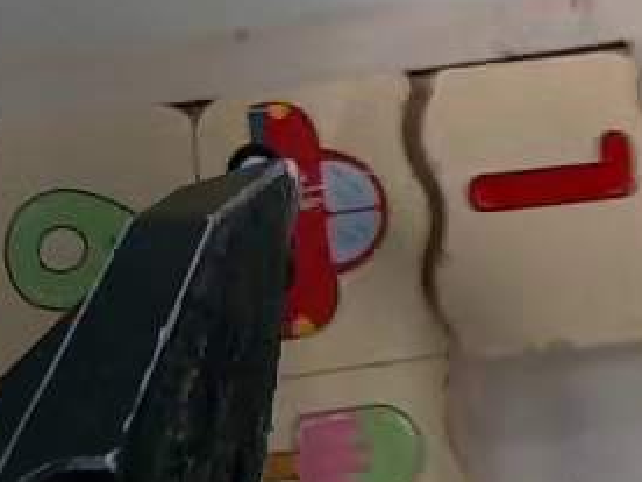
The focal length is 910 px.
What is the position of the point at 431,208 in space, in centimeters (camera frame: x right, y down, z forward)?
(1.4, -0.4, 11.3)

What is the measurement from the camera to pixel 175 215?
8.5 cm

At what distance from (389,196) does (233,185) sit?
0.86 inches

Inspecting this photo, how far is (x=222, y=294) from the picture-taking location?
0.265ft

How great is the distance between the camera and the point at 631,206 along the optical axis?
109 millimetres

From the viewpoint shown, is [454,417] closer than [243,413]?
No

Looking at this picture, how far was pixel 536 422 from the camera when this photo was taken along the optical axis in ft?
0.365

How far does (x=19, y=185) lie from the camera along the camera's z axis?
121 millimetres

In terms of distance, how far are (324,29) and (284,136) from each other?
1.5 centimetres

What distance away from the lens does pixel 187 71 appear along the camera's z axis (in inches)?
4.73

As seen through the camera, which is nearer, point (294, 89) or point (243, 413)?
point (243, 413)

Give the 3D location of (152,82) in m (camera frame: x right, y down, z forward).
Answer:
(-0.022, -0.021, 0.120)

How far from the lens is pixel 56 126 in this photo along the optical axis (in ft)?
0.397

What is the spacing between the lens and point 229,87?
11.9cm

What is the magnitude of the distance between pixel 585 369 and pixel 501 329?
0.45 inches

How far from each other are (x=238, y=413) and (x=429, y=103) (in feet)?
0.156

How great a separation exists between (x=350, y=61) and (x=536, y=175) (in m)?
0.028

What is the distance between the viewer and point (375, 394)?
0.372 feet

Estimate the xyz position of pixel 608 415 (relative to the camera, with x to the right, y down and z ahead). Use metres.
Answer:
(0.035, 0.021, 0.110)
